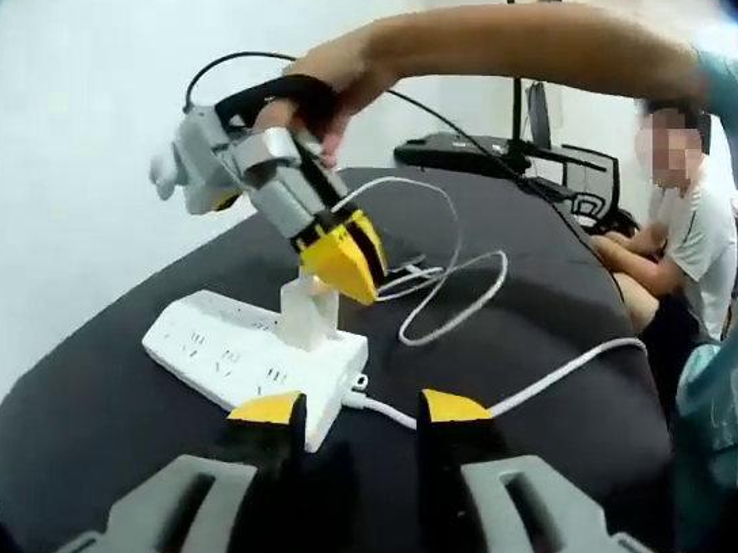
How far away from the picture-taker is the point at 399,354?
244 millimetres

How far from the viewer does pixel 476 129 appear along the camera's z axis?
6.892 feet

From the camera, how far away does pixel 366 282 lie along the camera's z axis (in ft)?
0.560

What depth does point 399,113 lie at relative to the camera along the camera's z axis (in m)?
1.317

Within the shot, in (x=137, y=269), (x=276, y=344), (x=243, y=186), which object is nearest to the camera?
(x=243, y=186)

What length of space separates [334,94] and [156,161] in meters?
0.136

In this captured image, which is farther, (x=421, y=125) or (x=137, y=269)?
(x=421, y=125)

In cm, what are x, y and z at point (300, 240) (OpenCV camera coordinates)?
(-3.8, -2.0, 15.8)

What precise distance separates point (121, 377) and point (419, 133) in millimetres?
1909

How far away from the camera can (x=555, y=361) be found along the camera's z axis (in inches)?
8.46

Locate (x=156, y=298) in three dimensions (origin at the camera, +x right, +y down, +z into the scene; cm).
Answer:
(-29.6, 3.4, 32.1)

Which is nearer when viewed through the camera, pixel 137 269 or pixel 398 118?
pixel 137 269

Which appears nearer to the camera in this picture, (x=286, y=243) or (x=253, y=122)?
(x=253, y=122)

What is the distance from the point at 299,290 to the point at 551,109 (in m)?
2.592

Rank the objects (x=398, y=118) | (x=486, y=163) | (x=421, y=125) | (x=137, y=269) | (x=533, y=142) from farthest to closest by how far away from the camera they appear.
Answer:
(x=421, y=125) → (x=398, y=118) → (x=486, y=163) → (x=533, y=142) → (x=137, y=269)

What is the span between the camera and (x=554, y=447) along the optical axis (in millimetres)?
146

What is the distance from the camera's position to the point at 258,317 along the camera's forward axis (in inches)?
9.56

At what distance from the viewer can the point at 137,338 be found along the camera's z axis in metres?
0.253

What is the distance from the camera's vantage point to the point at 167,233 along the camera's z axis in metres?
0.395

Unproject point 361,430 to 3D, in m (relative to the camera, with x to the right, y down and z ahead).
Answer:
(-0.004, 0.108, 0.182)

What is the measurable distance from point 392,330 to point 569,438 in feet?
0.621

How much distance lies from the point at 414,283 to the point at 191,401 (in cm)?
26.6

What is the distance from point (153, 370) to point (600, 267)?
0.594 metres
